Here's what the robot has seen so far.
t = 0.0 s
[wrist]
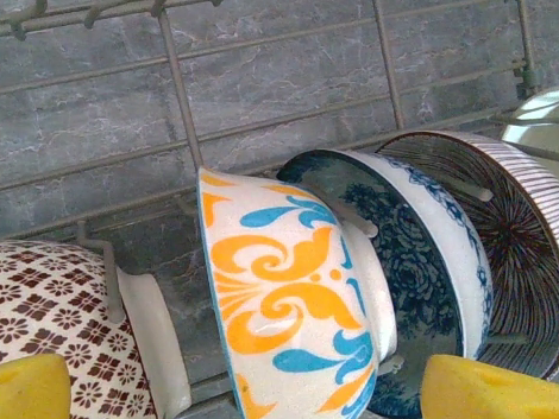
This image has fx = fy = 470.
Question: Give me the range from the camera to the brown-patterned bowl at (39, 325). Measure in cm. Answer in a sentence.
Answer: That's 12.5 cm.

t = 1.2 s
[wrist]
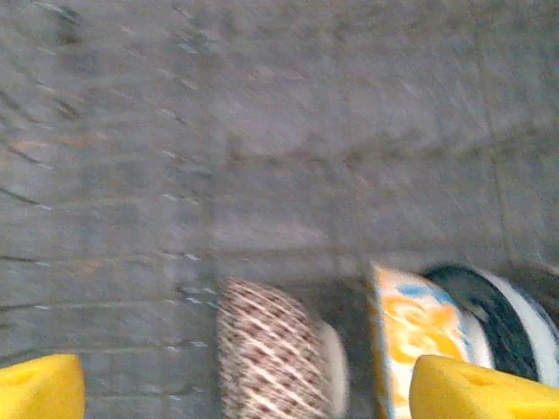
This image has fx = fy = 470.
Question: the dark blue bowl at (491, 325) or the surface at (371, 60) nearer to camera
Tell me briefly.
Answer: Should be the dark blue bowl at (491, 325).

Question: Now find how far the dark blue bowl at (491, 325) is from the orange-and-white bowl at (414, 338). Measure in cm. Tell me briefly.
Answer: ~4.9 cm

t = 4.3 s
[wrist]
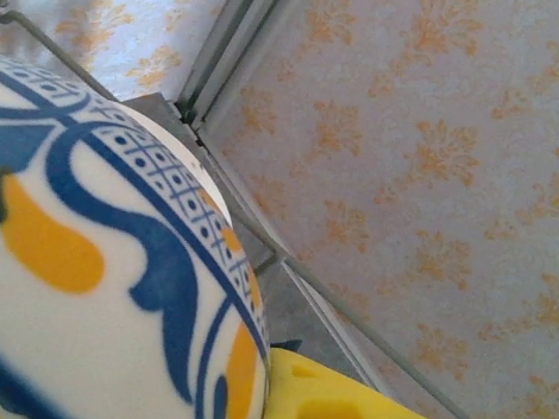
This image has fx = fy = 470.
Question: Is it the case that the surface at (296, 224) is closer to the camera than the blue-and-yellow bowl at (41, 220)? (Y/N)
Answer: N.

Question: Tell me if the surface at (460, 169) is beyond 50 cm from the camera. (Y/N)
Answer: N.

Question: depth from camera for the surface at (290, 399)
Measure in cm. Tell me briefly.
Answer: Around 7.3 cm.

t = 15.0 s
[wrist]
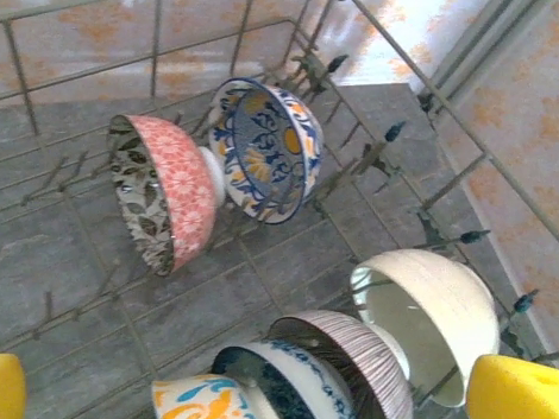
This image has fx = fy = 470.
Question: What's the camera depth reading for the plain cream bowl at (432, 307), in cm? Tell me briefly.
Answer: Around 29.3 cm.

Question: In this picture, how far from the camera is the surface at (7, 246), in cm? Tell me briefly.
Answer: Somewhere near 37.2 cm.

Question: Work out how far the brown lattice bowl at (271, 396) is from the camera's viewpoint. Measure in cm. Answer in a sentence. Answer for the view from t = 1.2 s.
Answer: Its depth is about 21.7 cm.

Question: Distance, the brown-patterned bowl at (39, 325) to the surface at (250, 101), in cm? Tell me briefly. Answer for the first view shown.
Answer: Looks like 17.0 cm.

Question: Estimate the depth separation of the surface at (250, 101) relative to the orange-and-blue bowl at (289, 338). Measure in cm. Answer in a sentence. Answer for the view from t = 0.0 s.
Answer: My estimate is 12.6 cm.

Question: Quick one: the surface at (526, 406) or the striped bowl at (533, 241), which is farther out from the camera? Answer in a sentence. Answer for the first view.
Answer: That would be the striped bowl at (533, 241).

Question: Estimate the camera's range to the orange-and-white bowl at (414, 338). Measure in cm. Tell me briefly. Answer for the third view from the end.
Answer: Roughly 23.0 cm.

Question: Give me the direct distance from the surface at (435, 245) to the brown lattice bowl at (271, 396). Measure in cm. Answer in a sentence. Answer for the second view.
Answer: They're about 21.0 cm apart.

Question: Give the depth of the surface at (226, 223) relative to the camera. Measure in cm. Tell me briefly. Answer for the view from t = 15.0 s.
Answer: Approximately 43.7 cm.

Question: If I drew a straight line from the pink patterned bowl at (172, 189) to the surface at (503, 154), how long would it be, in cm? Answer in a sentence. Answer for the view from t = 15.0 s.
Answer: The distance is about 43.9 cm.

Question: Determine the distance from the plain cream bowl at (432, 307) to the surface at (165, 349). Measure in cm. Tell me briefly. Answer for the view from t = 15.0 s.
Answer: Best guess: 20.8 cm.

